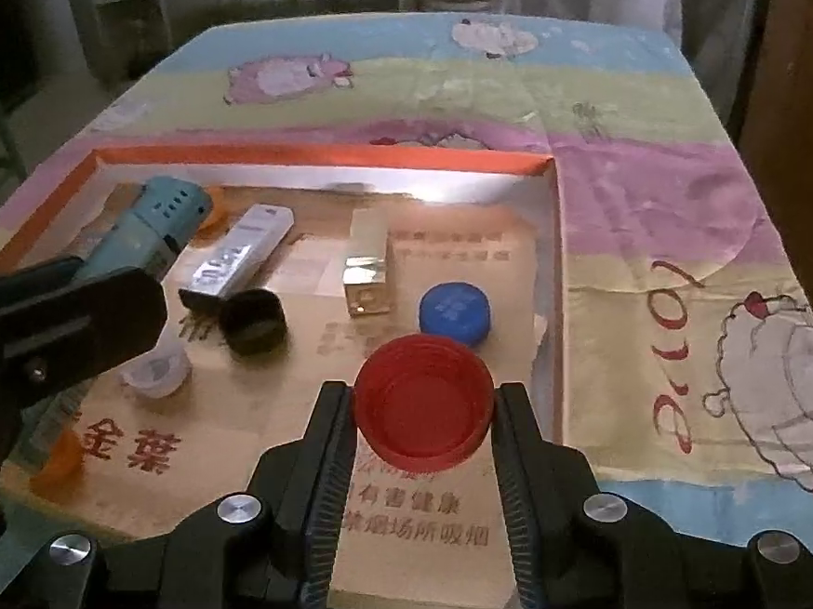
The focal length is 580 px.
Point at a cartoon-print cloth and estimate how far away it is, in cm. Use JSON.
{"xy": [699, 395], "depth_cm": 21.9}
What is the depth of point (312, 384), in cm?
22.9
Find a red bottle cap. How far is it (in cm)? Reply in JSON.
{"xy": [425, 395], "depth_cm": 12.1}
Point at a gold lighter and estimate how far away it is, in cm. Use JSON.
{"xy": [368, 295], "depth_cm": 24.8}
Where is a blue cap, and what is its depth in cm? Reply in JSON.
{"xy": [456, 311], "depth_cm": 23.5}
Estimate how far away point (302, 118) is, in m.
0.41
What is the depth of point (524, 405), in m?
0.11
